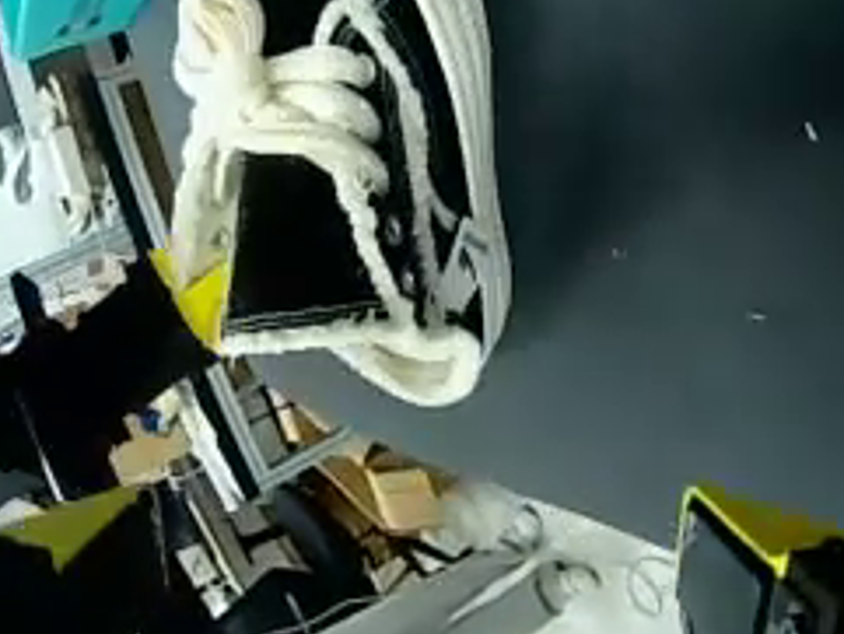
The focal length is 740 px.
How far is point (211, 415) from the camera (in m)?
1.475
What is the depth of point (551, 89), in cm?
30.0
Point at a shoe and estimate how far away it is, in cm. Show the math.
Location: (334, 57)
Edge pixels: (194, 110), (488, 110)
Size in the image = 488 - 194 = 294 px
Physical size ~ 9.9 cm
Distance = focal length * physical size / size in the image = 740 * 9.9 / 294 = 24.9 cm
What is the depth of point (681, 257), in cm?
27.3
